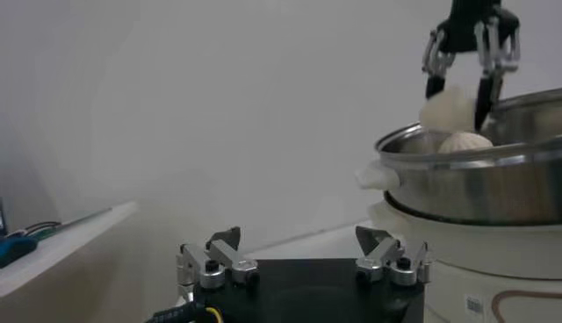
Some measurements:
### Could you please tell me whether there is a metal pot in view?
Yes, there is.

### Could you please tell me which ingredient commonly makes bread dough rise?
Yeast.

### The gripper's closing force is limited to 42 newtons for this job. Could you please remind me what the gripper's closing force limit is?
The closing force limit is 42 newtons.

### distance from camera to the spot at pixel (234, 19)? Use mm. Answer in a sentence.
The distance from the camera to the spot at pixel (234, 19) is 623 mm.

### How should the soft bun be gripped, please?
Gently, without squashing it.

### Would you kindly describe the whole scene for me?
A robot gripper at the upper right is holding a pale bun over a metal pot, where another bun can be seen. The pot sits on a white base in front of a plain, light wall. This camera's own gripper is at the bottom, and part of a white surface with some cables is on the left.

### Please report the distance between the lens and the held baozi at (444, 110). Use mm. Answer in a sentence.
From the viewpoint of this photo, the held baozi at (444, 110) is 344 mm away.

